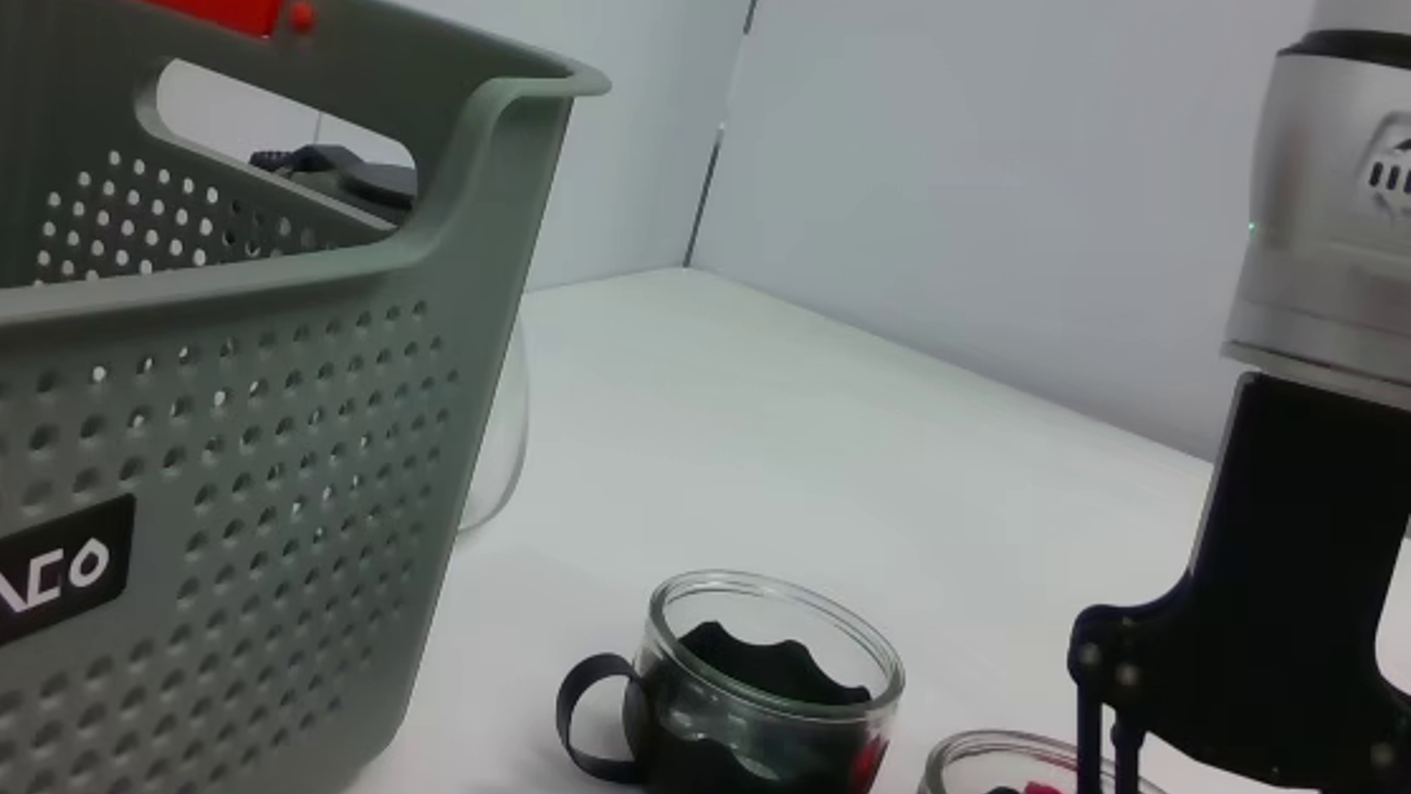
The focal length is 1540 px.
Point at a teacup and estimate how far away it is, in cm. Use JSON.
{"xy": [767, 701], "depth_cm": 40.6}
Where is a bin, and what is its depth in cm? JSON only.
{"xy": [99, 491], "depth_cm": 27.4}
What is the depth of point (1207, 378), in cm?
90.9
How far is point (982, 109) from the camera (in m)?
0.951
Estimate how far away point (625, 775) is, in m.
0.438
